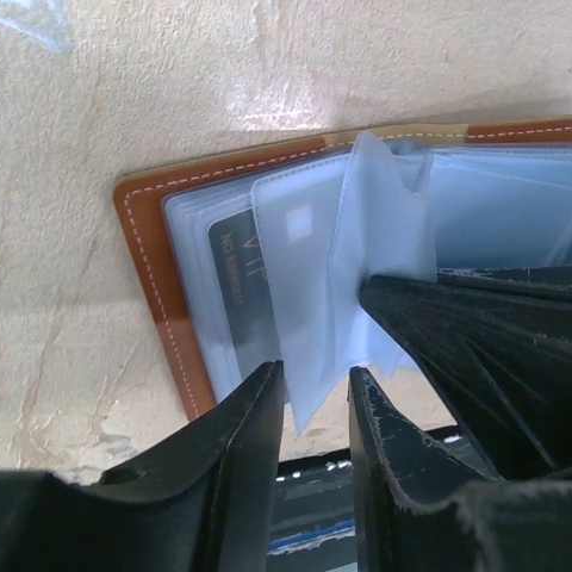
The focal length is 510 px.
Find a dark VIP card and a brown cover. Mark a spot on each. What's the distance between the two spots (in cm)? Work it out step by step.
Dark VIP card: at (235, 243), depth ≈ 14.2 cm
Brown cover: at (140, 191), depth ≈ 12.9 cm
Difference across the image ≈ 2.5 cm
Depth difference = 14.2 - 12.9 = 1.3 cm
Straight-line distance = √(difference across the image² + depth difference²) = √(2.5² + 1.3²) = 2.8 cm
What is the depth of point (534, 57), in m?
0.154
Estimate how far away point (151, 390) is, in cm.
17.8
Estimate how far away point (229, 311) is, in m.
0.154
